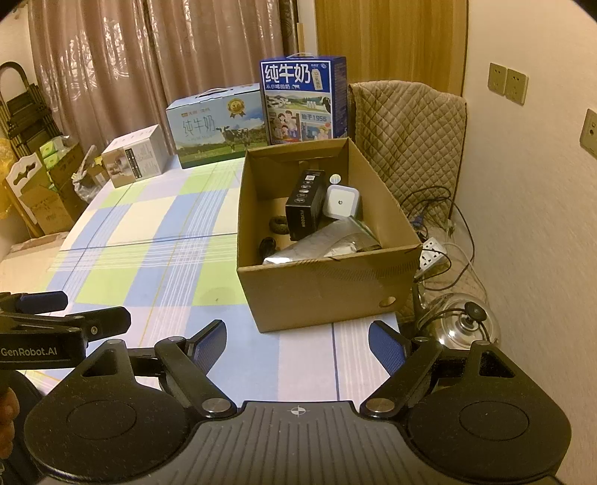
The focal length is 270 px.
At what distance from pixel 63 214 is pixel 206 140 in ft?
3.196

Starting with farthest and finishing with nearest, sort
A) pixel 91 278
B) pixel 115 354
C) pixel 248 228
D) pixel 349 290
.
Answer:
pixel 91 278 > pixel 248 228 > pixel 349 290 > pixel 115 354

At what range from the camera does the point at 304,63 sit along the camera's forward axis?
58.5 cm

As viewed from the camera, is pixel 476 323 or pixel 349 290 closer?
pixel 349 290

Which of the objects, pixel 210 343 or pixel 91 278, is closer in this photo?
pixel 210 343

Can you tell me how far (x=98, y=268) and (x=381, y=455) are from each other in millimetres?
655

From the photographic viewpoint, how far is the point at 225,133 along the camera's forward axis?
720 millimetres

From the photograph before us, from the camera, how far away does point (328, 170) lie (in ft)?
1.884

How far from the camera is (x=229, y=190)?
66.2 cm

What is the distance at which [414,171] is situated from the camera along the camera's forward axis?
85.8cm

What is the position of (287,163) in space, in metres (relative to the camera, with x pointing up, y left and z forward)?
(0.195, 0.019, 0.552)

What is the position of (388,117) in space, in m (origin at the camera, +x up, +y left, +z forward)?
(0.433, -0.281, 0.747)

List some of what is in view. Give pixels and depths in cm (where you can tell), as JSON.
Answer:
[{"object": "glass lid", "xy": [462, 321]}, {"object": "silver foil pouch", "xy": [321, 244], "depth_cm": 38.6}, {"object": "open cardboard box", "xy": [317, 287], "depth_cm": 32.4}, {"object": "black carton", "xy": [304, 205], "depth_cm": 45.2}, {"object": "quilted chair", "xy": [406, 142], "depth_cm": 79.5}, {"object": "power strip", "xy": [431, 257], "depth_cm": 78.6}]

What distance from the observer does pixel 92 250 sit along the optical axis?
1.829ft

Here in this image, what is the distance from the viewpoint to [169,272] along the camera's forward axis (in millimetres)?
486

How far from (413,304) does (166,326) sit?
560mm

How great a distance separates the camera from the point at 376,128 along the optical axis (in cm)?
77.1

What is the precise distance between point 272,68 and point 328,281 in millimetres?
637
